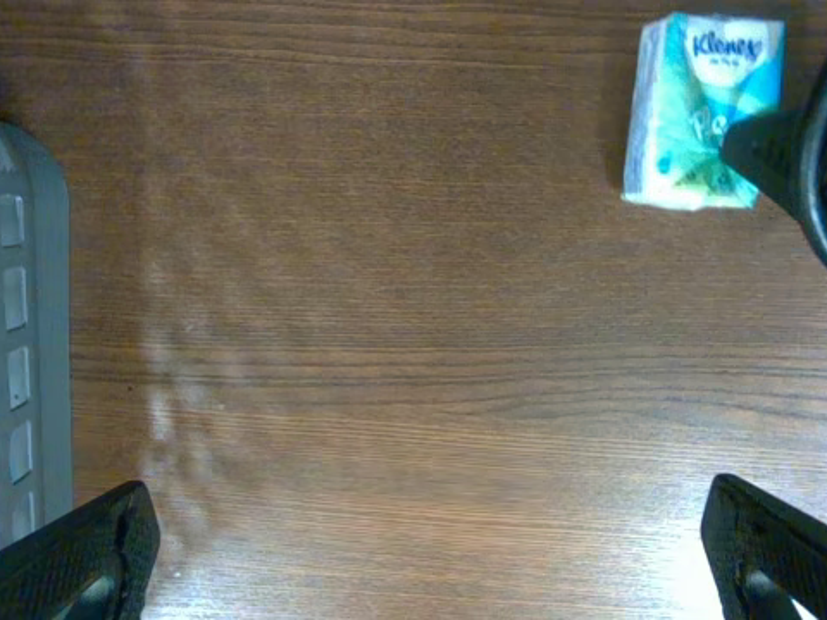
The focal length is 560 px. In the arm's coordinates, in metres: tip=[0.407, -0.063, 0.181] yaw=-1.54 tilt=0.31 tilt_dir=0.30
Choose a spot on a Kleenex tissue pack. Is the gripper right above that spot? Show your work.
Kleenex tissue pack: pixel (710, 57)
Where the gripper would land: (465, 318)
Offset right in the image: about 0.100 m
Offset up in the image: about 0.115 m
Image right, in the arm's axes = (cos(yaw), sin(yaw)) = (cos(-1.54), sin(-1.54)) = (0.031, -1.000)
Image up, in the arm's axes = (-sin(yaw), cos(yaw)) = (1.000, 0.031)
Move = offset right * image right + offset up * image up = 0.100 * (0.031, -1.000) + 0.115 * (1.000, 0.031) = (0.118, -0.096) m
Goal = tip + move = (0.407, -0.063) + (0.118, -0.096) = (0.525, -0.159) m
Distance to move = sqrt(0.118^2 + (-0.096)^2) = 0.152 m
Lined up (within 0.02 m)? 0.152 >= 0.02, so no
